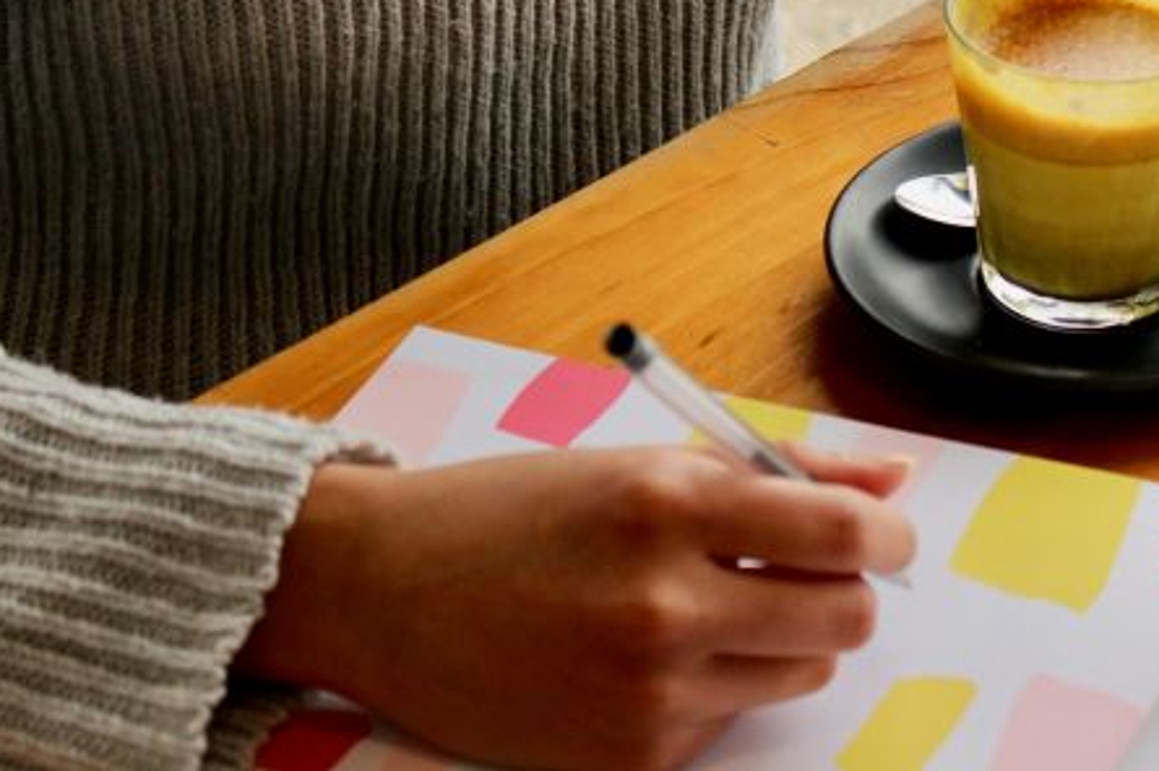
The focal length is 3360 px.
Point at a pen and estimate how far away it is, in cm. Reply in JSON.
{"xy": [704, 410], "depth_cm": 83.1}
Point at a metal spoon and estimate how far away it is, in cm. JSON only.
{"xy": [962, 201], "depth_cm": 103.2}
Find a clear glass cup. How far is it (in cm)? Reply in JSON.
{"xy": [1092, 121], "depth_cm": 96.0}
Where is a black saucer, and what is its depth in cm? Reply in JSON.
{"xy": [1009, 347], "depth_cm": 97.0}
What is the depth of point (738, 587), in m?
0.846
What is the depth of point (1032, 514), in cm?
91.4
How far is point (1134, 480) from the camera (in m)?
0.927
